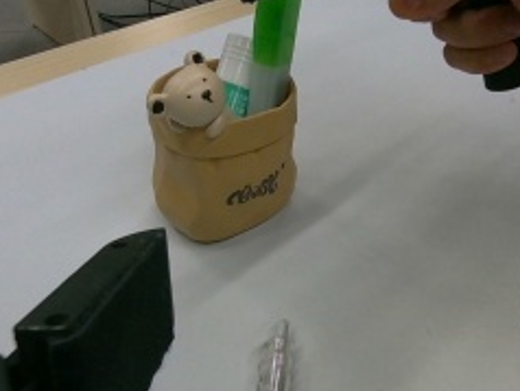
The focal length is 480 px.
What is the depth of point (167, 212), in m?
0.266
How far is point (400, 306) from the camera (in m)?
0.250
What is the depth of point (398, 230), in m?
0.290
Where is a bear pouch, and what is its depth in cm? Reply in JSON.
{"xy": [223, 178], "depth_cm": 24.4}
